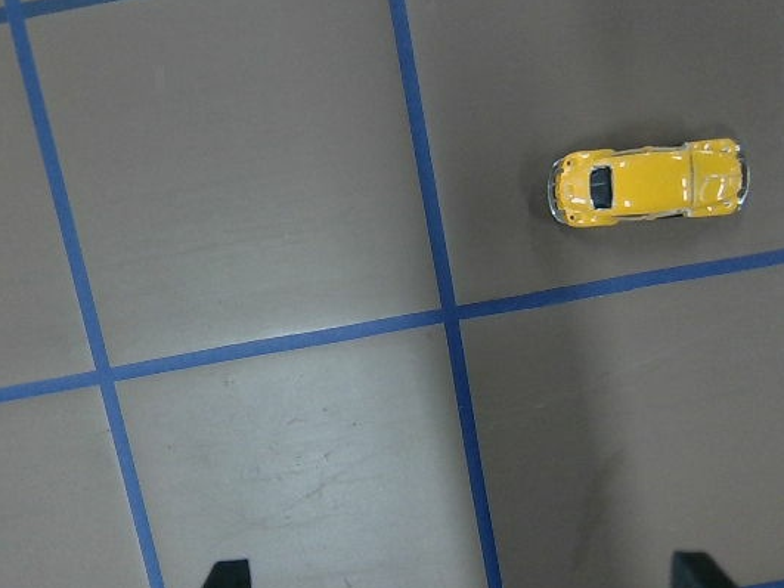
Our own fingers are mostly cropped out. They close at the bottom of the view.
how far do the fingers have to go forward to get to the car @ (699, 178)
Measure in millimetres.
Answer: about 277 millimetres
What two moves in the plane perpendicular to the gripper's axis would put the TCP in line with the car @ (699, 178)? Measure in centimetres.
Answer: right by 17.2 centimetres and up by 12.2 centimetres
